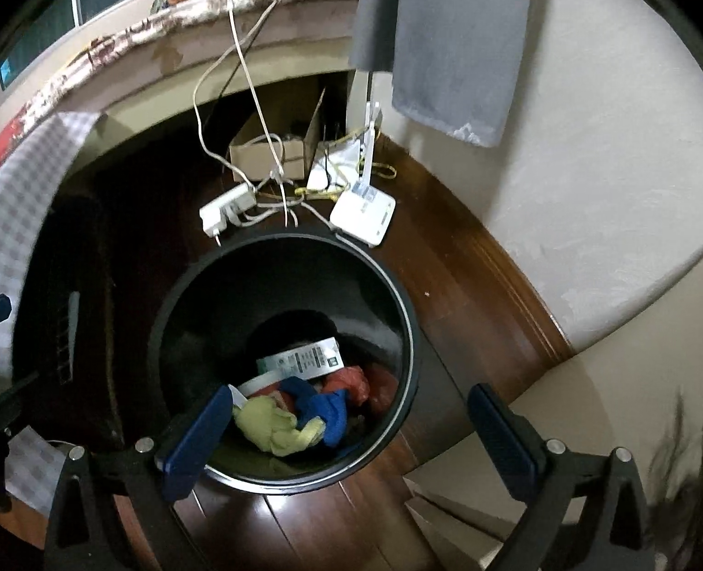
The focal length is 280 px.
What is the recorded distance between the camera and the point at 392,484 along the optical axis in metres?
0.346

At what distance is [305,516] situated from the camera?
315 millimetres

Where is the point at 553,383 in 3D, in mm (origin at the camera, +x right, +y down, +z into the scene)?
(313, 145, 335)

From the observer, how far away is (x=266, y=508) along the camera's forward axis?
318 mm

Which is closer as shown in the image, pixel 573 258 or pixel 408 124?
pixel 573 258

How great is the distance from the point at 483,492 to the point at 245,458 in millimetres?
220

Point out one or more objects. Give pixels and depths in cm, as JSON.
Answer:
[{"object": "bin", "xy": [406, 317], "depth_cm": 22.6}]

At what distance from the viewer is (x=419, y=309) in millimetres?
497

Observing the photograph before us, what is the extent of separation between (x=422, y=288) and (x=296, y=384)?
0.296 m

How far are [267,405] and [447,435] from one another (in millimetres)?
284

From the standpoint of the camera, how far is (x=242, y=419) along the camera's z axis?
0.272m

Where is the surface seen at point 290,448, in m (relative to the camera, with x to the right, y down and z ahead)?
(-0.065, 0.173, 0.261)

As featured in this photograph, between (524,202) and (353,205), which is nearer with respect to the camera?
(524,202)

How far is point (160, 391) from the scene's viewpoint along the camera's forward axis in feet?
0.611

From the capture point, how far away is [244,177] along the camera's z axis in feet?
1.969

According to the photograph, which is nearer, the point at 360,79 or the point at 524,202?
the point at 524,202

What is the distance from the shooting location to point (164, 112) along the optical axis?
0.421 meters

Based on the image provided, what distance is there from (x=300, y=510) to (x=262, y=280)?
1.130 feet
